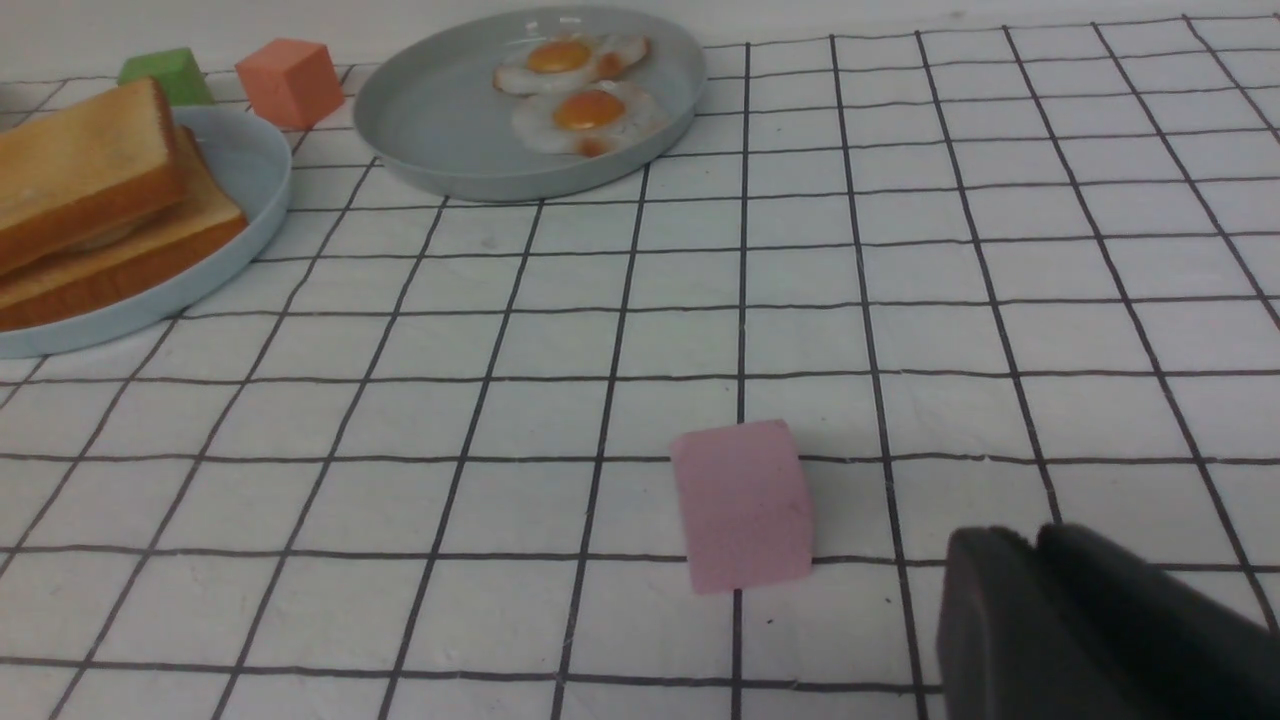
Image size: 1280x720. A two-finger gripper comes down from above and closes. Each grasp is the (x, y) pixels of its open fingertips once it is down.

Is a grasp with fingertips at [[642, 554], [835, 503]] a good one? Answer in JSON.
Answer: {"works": true}

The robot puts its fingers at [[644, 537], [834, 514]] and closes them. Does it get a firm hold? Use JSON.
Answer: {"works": true}

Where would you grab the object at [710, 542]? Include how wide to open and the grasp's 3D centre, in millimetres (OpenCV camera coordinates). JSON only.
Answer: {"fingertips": [[644, 543], [834, 514]], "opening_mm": 58, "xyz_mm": [24, 46, 273]}

